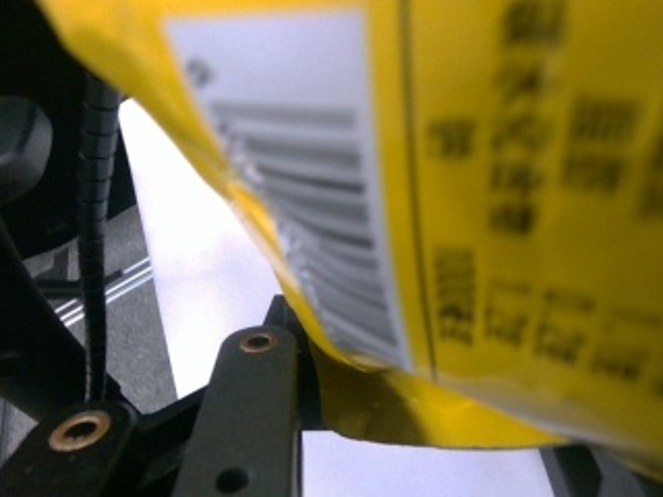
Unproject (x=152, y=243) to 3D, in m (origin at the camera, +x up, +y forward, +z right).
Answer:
(0.003, 0.248, -0.095)

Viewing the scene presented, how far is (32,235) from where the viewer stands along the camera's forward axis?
116.9 cm

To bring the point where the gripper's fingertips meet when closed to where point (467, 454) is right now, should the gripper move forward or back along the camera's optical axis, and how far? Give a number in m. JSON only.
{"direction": "forward", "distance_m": 0.027}

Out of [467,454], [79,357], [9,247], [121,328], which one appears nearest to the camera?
[467,454]

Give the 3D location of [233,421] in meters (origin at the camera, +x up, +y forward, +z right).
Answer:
(-0.025, 0.066, -0.014)

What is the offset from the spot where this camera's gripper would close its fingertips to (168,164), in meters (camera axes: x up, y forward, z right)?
(0.059, 0.177, -0.118)

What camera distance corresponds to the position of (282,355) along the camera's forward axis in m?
0.08

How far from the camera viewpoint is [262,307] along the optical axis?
0.650 feet

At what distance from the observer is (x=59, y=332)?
32.0 centimetres

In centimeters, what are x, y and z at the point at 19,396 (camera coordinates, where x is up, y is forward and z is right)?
(-10.3, 32.8, -21.5)

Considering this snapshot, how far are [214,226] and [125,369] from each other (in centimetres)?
99.9

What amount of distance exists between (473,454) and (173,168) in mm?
233

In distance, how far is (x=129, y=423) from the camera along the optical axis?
0.221 ft

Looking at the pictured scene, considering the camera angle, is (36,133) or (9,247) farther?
(9,247)

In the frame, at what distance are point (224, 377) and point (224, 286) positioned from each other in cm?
14.1

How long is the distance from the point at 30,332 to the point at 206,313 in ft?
0.57

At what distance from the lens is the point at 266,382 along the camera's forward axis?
74mm

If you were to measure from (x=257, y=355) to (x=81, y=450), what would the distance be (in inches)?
1.13

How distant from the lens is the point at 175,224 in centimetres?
25.2

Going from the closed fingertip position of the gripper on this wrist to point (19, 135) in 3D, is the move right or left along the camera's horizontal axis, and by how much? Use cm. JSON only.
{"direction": "left", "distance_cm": 16.9}

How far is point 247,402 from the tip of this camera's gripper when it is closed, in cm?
5.4

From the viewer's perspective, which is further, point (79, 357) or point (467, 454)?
point (79, 357)

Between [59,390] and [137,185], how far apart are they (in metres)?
0.17

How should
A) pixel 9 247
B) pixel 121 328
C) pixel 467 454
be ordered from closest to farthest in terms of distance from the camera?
pixel 467 454 < pixel 9 247 < pixel 121 328

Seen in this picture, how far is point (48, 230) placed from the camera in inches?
46.48

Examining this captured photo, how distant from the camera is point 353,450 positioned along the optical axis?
0.494 feet

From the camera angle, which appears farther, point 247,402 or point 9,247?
point 9,247
